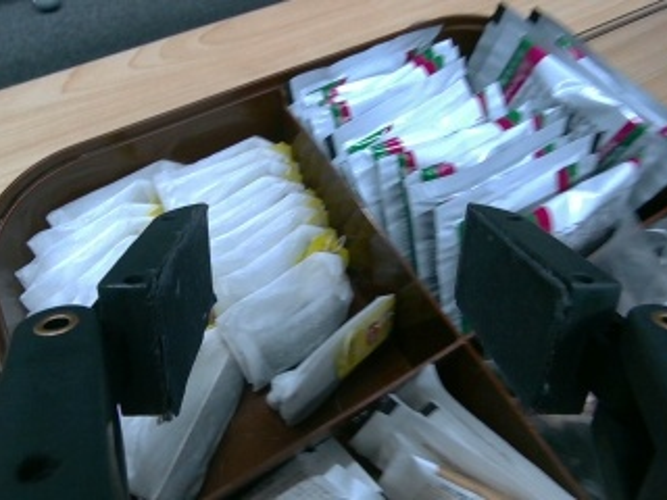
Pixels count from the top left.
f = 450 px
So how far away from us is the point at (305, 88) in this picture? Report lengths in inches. 7.7
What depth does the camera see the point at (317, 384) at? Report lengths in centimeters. 15.6
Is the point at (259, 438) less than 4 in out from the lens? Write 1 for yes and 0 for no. 0
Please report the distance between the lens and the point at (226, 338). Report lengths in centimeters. 16.3
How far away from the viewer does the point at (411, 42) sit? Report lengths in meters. 0.213
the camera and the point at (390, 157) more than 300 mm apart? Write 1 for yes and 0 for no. 0
